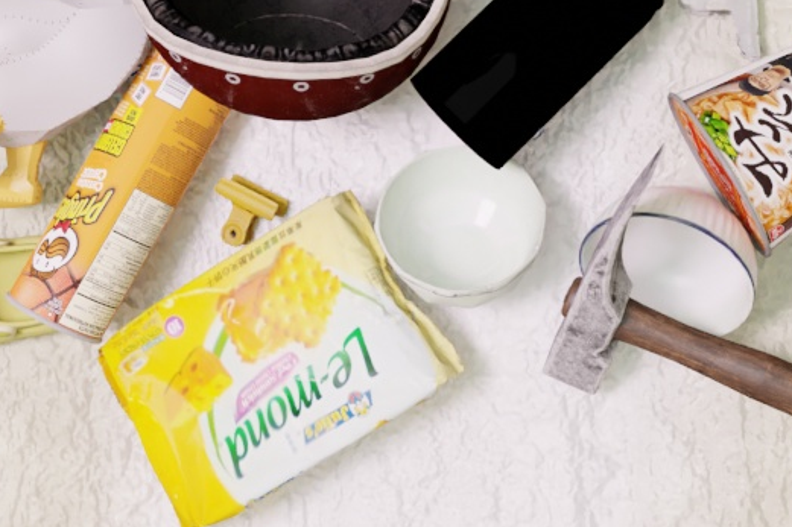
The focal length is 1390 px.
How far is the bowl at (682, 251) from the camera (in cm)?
92.9
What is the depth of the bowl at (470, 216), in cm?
96.7
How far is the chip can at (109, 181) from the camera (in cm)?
101.4
